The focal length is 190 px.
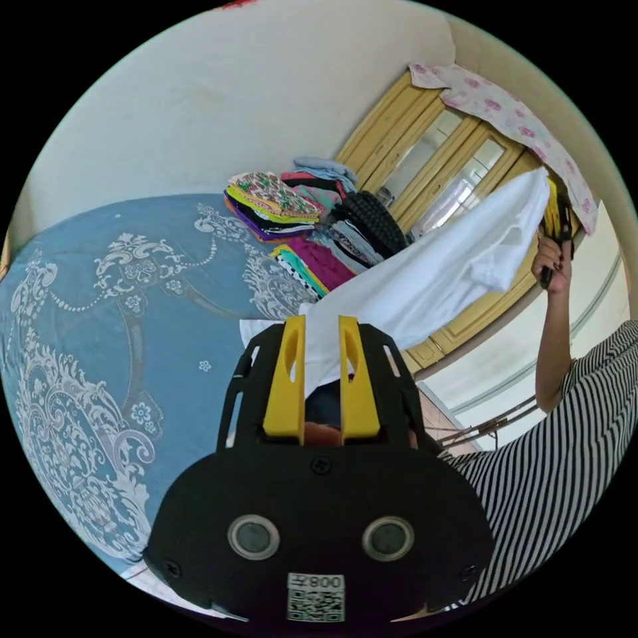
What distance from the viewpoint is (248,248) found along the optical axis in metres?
0.825

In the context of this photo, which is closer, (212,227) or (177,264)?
(177,264)

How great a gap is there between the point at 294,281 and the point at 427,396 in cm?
224.0

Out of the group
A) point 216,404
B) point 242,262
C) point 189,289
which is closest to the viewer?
point 216,404

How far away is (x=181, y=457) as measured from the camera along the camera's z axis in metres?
0.268

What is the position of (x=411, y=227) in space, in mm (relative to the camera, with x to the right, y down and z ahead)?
(858, -923, 1542)

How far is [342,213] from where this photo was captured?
111.7 cm

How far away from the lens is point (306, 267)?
824 millimetres

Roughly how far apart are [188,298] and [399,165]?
201.7cm

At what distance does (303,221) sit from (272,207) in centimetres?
24.1

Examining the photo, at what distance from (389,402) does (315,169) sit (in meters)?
1.770

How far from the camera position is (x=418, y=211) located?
1.434 metres

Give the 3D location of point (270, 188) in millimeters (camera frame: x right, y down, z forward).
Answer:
(-287, -754, 861)

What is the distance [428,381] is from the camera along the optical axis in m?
1.961

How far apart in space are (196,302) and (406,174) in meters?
1.974

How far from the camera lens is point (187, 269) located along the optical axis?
56.7 cm

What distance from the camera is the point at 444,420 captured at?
6.394 feet

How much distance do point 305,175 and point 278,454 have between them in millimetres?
1791

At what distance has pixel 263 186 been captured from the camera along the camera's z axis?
33.56 inches

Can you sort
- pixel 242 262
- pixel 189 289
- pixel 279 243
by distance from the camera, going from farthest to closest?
pixel 279 243, pixel 242 262, pixel 189 289

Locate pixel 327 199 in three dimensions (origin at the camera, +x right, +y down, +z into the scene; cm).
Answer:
(4.9, -97.0, 128.0)

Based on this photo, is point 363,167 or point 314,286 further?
point 363,167
